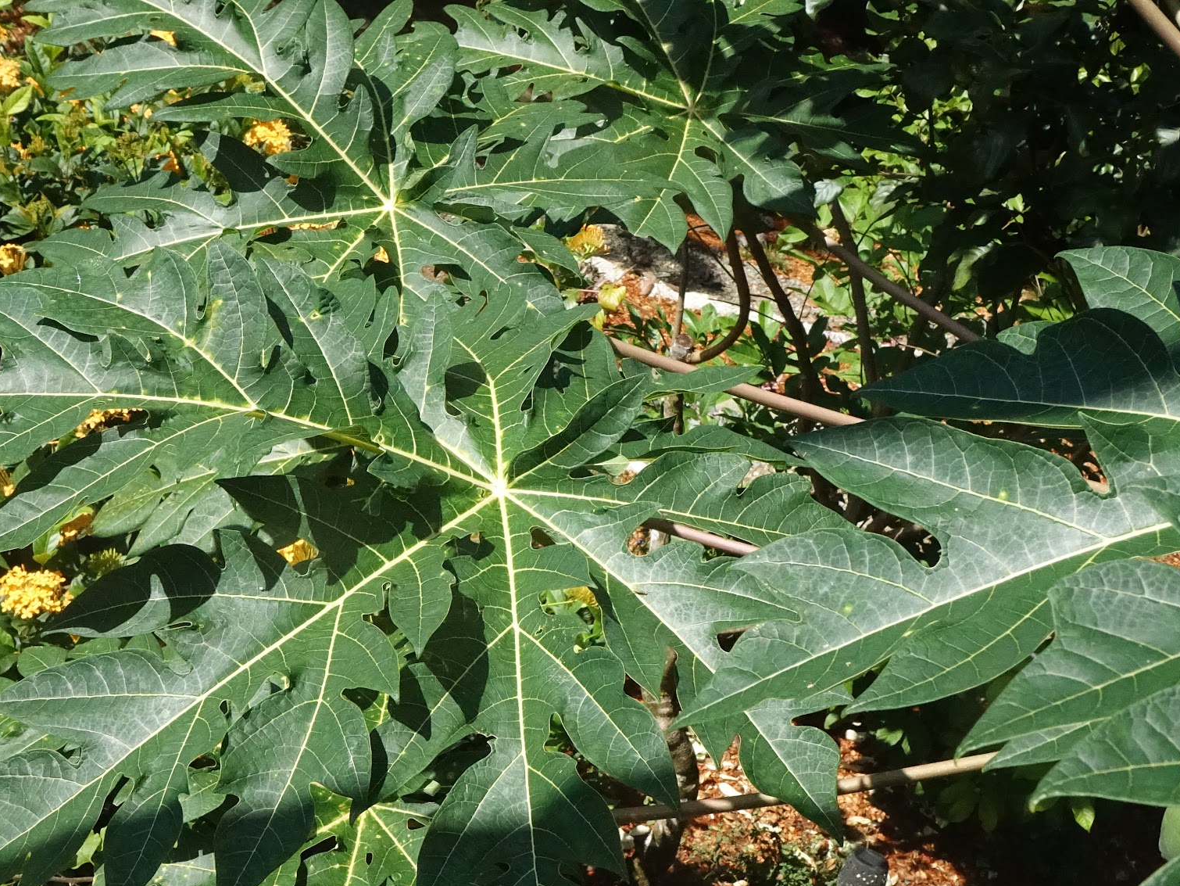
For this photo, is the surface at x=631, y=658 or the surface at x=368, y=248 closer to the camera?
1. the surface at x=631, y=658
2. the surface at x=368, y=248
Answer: 1.
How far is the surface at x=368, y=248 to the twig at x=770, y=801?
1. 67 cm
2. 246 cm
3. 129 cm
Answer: 1.
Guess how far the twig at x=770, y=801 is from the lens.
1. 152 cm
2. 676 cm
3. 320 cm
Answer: 1.
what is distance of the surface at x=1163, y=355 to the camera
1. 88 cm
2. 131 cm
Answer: 2.
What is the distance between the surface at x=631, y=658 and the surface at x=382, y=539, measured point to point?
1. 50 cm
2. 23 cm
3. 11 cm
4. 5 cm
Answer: 2.
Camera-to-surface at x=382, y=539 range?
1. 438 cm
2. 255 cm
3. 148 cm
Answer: 3.
